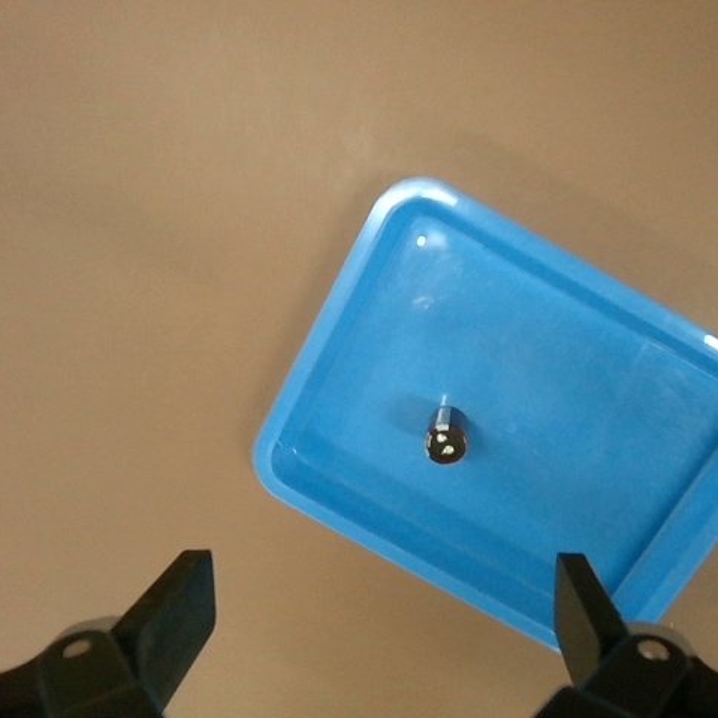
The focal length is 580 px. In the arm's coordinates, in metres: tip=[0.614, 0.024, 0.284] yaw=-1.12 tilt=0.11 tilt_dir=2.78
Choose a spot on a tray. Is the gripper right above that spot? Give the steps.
Tray: at (317, 464)
Spot straight below the gripper: (436, 386)
Error right in the picture ≈ -0.097 m
Error up in the picture ≈ -0.064 m
Picture right, in the arm's axes = (cos(yaw), sin(yaw)) = (cos(-1.12), sin(-1.12)) = (0.436, -0.900)
Picture up, in the arm's axes = (-sin(yaw), cos(yaw)) = (0.900, 0.436)
Move = error right × picture right + error up × picture up = -0.097 × (0.436, -0.900) + (-0.064) × (0.900, 0.436) = (-0.100, 0.059) m
New position = tip + move = (0.614, 0.024) + (-0.100, 0.059) = (0.514, 0.083) m
Length of the move = √((-0.100)² + 0.059²) = 0.116 m
Lined up (within 0.02 m)? 0.116 ≥ 0.02, so no
